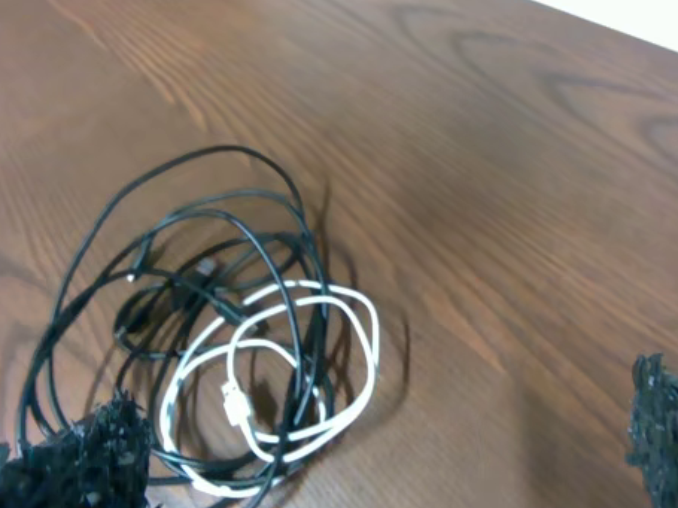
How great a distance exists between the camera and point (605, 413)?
0.262 meters

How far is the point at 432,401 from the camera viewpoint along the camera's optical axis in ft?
0.934

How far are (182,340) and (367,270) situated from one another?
136 millimetres

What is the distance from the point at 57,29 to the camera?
0.626 metres

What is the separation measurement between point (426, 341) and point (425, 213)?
0.104m

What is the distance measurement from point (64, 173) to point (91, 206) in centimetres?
6.0

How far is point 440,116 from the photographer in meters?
0.420

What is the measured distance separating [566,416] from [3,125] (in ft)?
1.926

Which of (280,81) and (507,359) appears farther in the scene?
(280,81)

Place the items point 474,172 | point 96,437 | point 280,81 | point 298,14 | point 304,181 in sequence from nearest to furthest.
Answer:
point 96,437 → point 474,172 → point 304,181 → point 280,81 → point 298,14

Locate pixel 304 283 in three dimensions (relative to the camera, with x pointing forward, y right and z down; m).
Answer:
(0.325, -0.022, 0.020)

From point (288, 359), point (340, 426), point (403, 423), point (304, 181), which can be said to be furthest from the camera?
point (304, 181)

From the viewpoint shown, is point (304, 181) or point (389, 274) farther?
point (304, 181)

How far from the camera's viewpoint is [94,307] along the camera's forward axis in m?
0.371

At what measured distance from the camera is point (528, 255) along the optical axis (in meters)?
0.327

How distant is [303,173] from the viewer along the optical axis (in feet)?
1.343

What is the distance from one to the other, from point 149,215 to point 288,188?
11.8cm

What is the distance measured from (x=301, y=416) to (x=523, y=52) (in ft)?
1.275

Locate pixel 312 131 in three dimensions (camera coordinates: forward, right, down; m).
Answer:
(0.438, -0.023, -0.110)

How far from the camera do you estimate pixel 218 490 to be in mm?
270

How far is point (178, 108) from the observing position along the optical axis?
1.612ft

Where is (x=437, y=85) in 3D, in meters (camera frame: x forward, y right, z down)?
(0.444, 0.092, -0.157)

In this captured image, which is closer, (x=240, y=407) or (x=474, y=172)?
(x=240, y=407)
